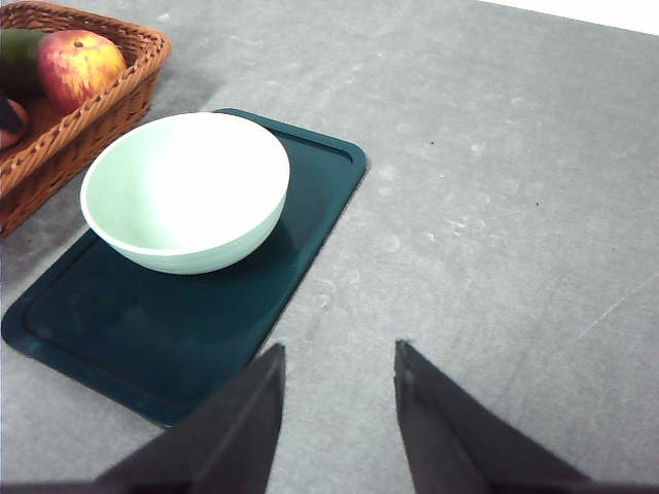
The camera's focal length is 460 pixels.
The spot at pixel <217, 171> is 0.03 meters above the work surface.
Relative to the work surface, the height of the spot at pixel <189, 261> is 0.05 meters.
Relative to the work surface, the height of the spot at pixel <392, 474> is 0.00 meters.
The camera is 0.28 meters above the work surface.
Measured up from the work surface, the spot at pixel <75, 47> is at 0.08 meters.
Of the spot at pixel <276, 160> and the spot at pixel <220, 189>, the spot at pixel <220, 189> is lower.
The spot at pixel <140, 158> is 0.05 meters above the work surface.
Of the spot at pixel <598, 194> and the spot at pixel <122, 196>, the spot at pixel <122, 196> is higher.
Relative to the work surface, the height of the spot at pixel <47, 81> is 0.06 meters.
